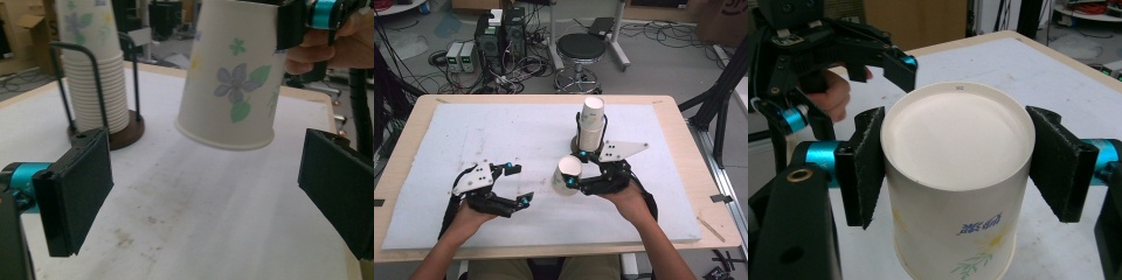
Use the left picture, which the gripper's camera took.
<question>Measure how far the spot at pixel [94, 59] and the held cup @ [230, 80] are from each other. [centimeters] Digits only.</question>
<answer>18.0</answer>
<question>For the spot at pixel [86, 205] and the held cup @ [230, 80], whose distance to the camera is larger?</question>
<answer>held cup @ [230, 80]</answer>
<question>What's the as-the-crow-flies distance from the spot at pixel [210, 53] to the spot at pixel [314, 242]? [centimeters] Digits only.</question>
<answer>18.7</answer>
<question>Tell me the distance between the camera and the spot at pixel [94, 59]. [centimeters] Digits only.</question>
<answer>26.6</answer>
